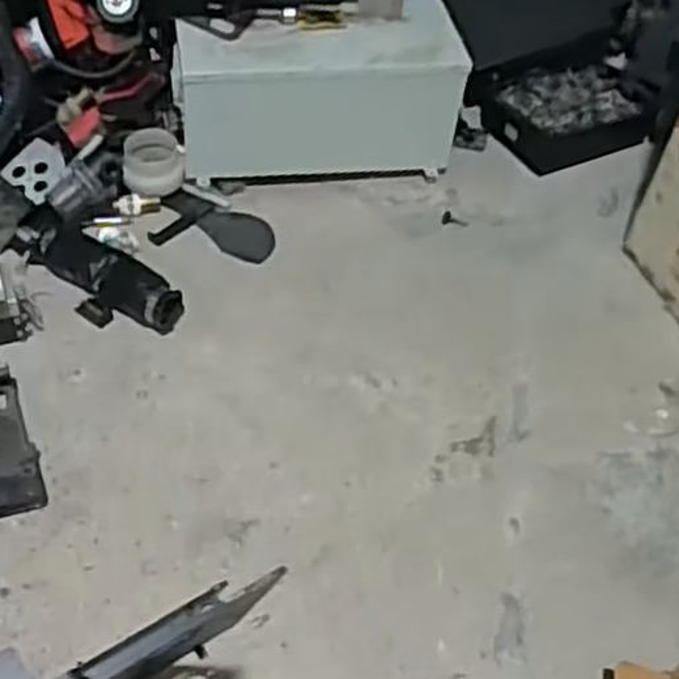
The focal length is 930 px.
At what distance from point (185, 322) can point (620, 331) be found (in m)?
0.598

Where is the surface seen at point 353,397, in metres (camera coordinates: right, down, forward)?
(0.017, 0.078, 1.246)

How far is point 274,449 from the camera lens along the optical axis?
117.0cm

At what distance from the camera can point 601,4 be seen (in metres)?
1.587

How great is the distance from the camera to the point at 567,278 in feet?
4.643

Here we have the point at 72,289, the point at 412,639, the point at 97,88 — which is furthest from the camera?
the point at 97,88

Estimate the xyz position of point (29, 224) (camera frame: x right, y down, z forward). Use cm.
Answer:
(-46.5, -17.3, 137.0)

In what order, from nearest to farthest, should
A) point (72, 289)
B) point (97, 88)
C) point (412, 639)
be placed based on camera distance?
point (412, 639) < point (72, 289) < point (97, 88)

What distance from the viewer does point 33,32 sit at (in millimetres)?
1479

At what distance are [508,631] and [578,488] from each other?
0.772 feet

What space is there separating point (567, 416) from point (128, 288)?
0.614m

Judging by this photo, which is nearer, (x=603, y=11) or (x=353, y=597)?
(x=353, y=597)

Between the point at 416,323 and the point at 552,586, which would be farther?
the point at 416,323

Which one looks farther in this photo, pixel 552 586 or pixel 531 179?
pixel 531 179

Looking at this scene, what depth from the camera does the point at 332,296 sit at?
1379 mm

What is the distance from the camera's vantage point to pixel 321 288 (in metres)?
1.387

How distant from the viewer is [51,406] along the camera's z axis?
1.146 m

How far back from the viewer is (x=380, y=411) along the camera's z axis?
48.39 inches

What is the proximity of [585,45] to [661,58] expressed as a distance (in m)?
0.138

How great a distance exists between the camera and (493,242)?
1469 millimetres

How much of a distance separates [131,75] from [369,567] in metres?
0.930

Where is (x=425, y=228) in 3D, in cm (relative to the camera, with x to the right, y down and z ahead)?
(12.9, -16.8, 149.1)

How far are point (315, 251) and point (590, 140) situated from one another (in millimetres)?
469
